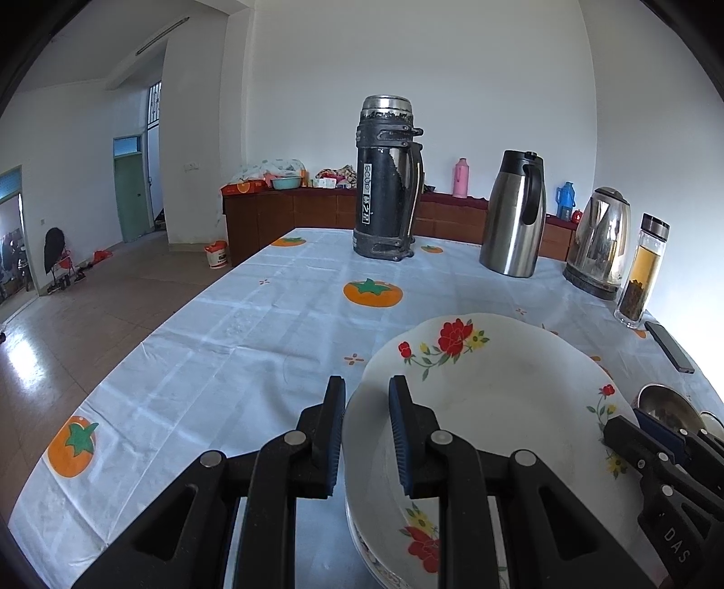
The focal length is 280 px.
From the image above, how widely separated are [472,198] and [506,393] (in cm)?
241.1

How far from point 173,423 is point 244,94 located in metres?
3.266

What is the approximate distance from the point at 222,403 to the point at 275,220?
2387 mm

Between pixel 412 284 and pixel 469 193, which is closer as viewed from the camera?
pixel 412 284

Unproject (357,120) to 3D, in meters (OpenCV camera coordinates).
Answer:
(-0.072, -1.754, 2.121)

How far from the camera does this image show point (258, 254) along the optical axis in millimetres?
563

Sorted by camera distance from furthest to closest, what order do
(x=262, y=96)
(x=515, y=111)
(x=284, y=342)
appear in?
1. (x=262, y=96)
2. (x=515, y=111)
3. (x=284, y=342)

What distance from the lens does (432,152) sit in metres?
2.126

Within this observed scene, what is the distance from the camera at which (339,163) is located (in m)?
2.364

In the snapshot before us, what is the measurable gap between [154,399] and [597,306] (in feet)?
2.360

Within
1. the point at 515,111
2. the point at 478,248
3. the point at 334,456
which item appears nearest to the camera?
the point at 334,456

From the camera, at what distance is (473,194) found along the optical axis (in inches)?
87.38

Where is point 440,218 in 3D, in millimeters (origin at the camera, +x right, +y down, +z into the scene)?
(594, -739, 2052)

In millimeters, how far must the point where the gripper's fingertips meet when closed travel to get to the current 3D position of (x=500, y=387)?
93

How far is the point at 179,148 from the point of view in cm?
247.1

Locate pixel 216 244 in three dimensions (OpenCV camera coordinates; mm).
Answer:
(-1611, -734, 2654)

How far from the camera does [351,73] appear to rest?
1.874 meters

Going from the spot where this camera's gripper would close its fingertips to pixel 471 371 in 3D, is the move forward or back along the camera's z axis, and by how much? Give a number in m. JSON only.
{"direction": "forward", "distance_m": 0.031}

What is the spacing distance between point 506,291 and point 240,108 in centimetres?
314.2

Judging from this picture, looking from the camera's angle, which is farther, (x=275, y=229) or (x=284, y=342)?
(x=275, y=229)

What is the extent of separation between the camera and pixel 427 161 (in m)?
2.182

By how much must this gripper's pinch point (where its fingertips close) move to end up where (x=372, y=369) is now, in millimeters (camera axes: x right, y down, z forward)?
(4, -7, 0)

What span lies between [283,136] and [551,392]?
2.987m

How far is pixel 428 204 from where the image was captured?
79.62 inches

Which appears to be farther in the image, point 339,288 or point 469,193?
point 469,193

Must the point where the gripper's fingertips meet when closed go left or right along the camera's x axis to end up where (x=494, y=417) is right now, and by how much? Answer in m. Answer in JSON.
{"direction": "right", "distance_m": 0.079}

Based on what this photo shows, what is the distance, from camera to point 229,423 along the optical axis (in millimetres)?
200
